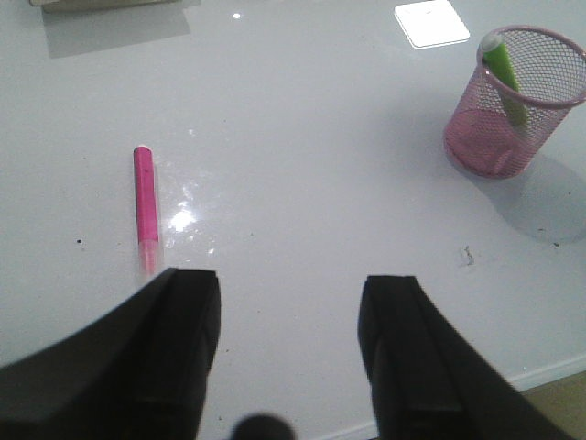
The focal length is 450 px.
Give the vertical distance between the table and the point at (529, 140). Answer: 3.6 cm
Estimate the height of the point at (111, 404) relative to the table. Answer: 24.8 cm
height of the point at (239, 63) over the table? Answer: 0.0 cm
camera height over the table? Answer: 32.7 cm
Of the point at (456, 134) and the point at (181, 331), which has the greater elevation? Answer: the point at (181, 331)
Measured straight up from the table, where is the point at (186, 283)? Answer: 22.7 cm
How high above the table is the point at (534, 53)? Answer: 7.2 cm
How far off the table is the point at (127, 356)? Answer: 24.6 cm
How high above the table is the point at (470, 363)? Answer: 24.4 cm
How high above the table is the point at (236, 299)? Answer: 0.0 cm
